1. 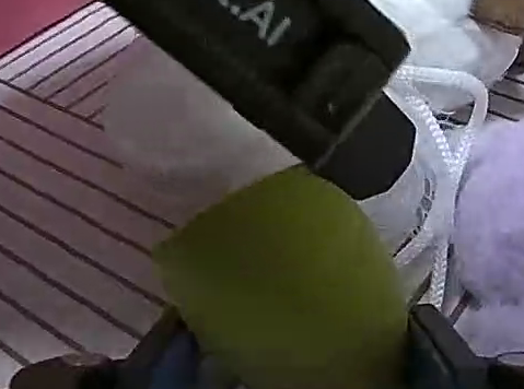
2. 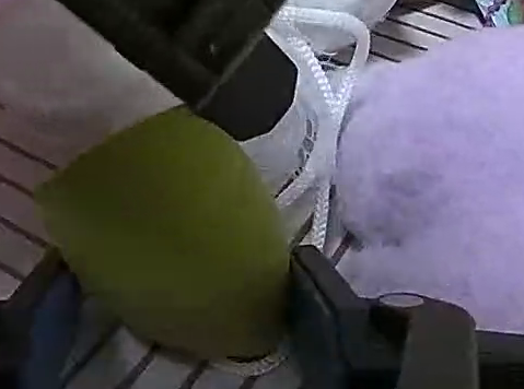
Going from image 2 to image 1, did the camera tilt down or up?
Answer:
up
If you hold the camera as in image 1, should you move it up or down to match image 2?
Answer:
down
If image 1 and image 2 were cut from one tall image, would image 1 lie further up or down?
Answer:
up
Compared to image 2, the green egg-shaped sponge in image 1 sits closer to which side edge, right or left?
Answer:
right
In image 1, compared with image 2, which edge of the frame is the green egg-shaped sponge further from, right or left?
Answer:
left
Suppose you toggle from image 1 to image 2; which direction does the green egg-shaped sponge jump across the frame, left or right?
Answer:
left
